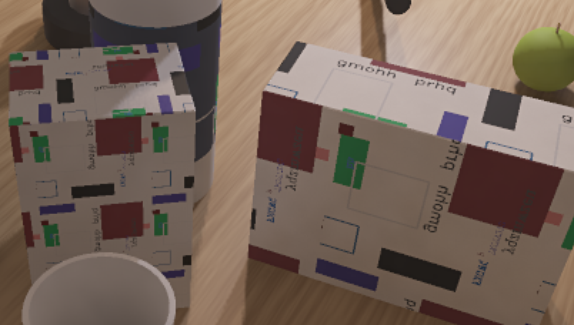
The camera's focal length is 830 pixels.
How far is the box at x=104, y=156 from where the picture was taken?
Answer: around 17.5 in
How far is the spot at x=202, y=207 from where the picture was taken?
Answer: around 24.2 in
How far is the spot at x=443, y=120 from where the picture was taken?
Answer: around 19.0 in
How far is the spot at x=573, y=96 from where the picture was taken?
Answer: around 30.7 in
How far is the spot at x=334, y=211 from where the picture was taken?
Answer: around 20.8 in
